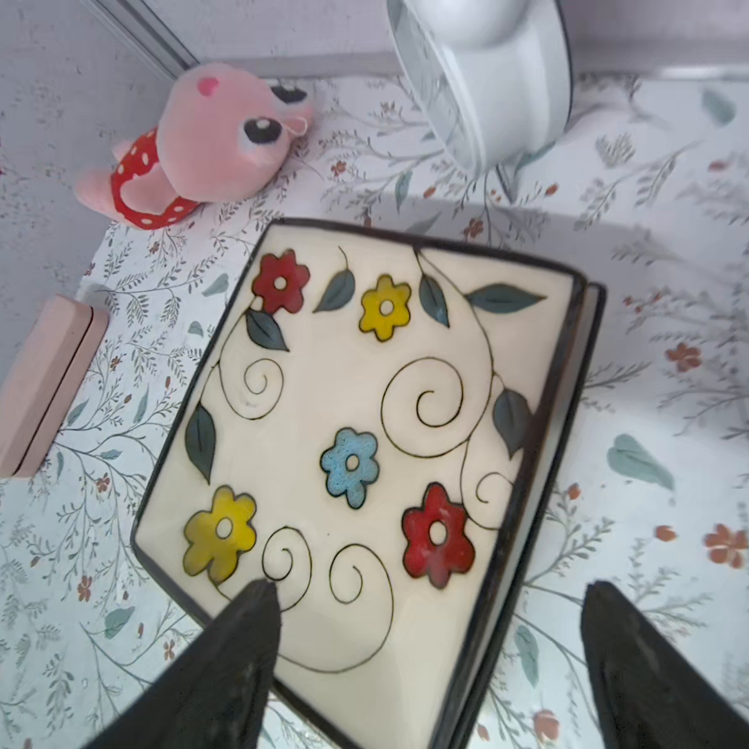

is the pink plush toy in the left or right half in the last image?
left
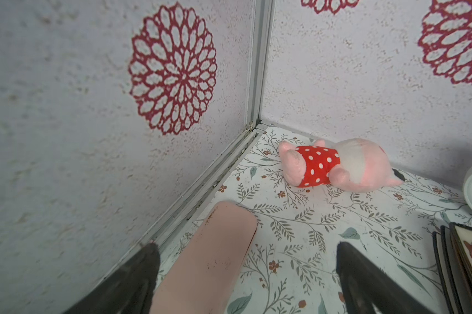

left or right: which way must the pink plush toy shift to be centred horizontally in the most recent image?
left
